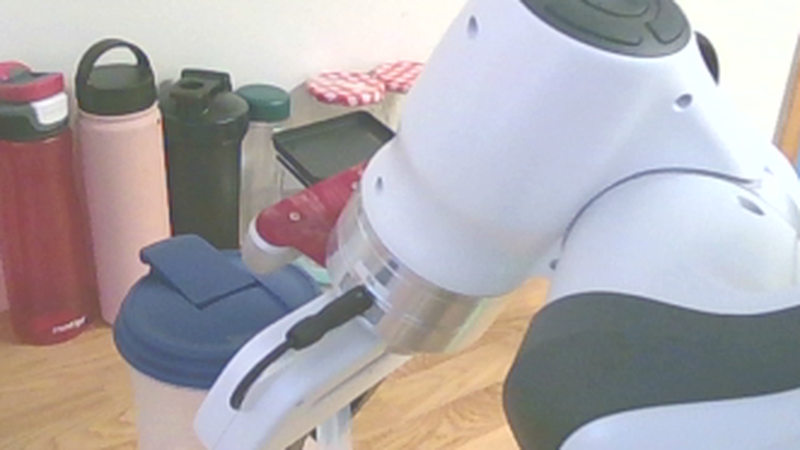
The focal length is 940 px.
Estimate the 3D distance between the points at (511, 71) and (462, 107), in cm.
2.5
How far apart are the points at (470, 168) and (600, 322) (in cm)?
7.5
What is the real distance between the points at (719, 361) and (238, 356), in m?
0.20
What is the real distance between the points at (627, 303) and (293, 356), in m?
0.15
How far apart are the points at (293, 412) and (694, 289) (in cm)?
18.6
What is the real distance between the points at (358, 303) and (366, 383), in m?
0.08
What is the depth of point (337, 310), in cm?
40.1
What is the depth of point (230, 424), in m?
0.41
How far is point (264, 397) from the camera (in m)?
0.40
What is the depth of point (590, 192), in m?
0.36
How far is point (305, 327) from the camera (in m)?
0.39
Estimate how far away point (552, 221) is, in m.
0.36
